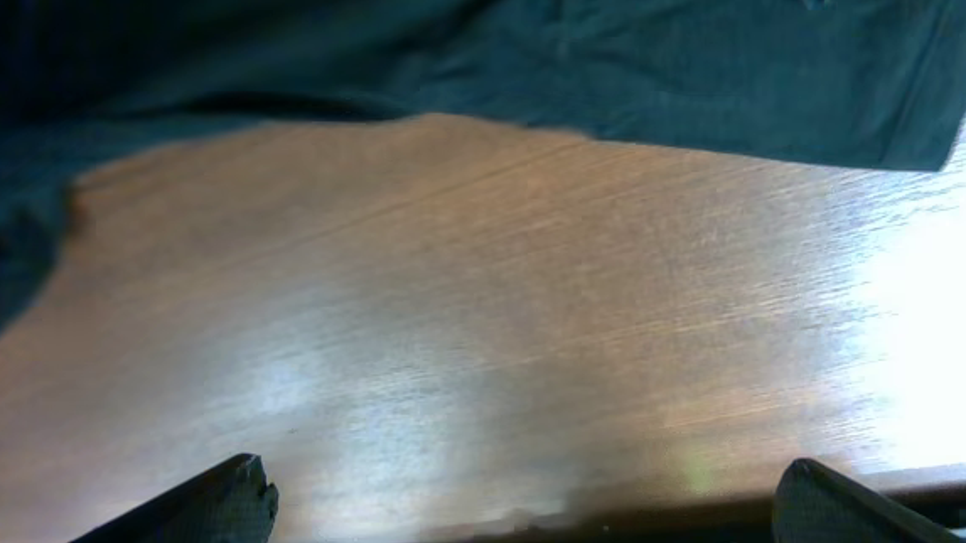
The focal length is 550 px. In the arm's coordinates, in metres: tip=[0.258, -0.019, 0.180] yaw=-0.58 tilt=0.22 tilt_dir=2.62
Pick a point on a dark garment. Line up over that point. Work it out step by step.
Dark garment: at (806, 73)
Where the gripper would land: (610, 191)
Error right in the picture ≈ 0.075 m
Error up in the picture ≈ 0.057 m
Picture right, in the arm's axes = (cos(yaw), sin(yaw)) = (cos(-0.58), sin(-0.58)) = (0.836, -0.548)
Picture up, in the arm's axes = (-sin(yaw), cos(yaw)) = (0.548, 0.836)
Move = error right × picture right + error up × picture up = 0.075 × (0.836, -0.548) + 0.057 × (0.548, 0.836) = (0.094, 0.007) m
Target = tip + move = (0.258, -0.019) + (0.094, 0.007) = (0.352, -0.012) m
Length of the move = √(0.094² + 0.007²) = 0.094 m
Already lined up (within 0.02 m)? 0.094 ≥ 0.02, so no
